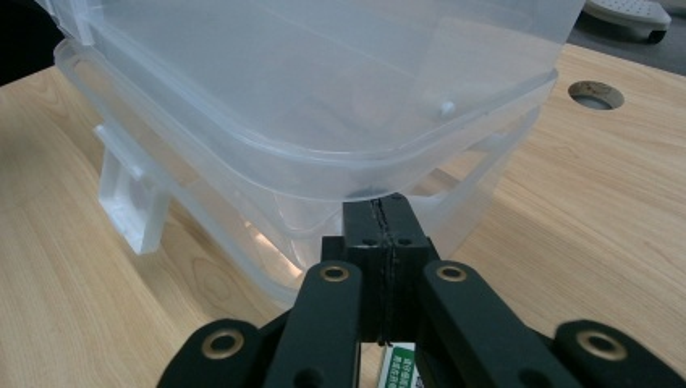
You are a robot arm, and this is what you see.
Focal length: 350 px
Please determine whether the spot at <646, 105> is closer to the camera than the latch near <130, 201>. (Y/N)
N
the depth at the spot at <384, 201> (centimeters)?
12 cm
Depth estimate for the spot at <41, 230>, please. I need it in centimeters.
29 cm
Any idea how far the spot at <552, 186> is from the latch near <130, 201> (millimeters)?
311 mm
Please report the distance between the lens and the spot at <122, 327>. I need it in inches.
9 in
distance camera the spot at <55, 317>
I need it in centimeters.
24 cm
